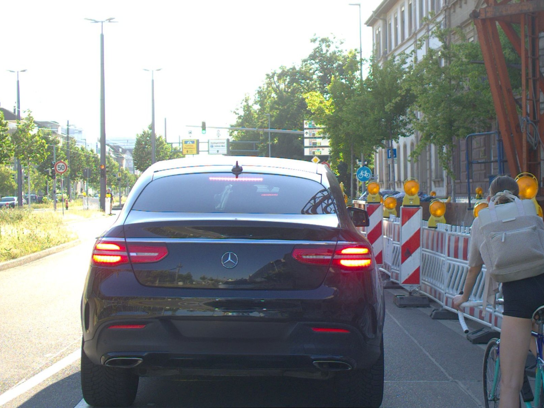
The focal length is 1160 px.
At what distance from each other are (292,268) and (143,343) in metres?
1.01

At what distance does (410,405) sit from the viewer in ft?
27.4

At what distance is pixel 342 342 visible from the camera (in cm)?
704

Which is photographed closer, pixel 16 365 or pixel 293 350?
pixel 293 350

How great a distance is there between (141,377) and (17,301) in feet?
25.7

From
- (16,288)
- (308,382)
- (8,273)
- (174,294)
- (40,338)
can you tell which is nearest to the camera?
(174,294)

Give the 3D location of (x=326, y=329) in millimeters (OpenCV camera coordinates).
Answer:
(324, 748, 6984)

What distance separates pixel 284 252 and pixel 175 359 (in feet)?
3.02

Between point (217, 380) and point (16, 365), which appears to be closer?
point (217, 380)

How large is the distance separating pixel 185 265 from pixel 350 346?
111cm

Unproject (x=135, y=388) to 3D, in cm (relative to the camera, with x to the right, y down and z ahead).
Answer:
(-89, 119, 756)

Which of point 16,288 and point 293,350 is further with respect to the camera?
point 16,288

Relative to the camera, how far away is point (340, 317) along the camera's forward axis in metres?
6.97

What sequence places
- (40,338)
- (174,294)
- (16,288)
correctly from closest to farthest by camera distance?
1. (174,294)
2. (40,338)
3. (16,288)

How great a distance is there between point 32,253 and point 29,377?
49.9 feet

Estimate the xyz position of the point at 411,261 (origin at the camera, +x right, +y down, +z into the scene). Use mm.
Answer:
(1835, 750, 15348)

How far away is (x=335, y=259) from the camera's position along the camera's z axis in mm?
7105

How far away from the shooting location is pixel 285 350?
6.99 meters

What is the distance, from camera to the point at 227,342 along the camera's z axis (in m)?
6.94

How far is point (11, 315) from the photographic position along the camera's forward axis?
13680 mm

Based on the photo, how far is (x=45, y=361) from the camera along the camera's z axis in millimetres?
10162

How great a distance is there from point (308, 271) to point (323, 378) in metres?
1.12

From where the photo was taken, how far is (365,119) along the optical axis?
43.4 m
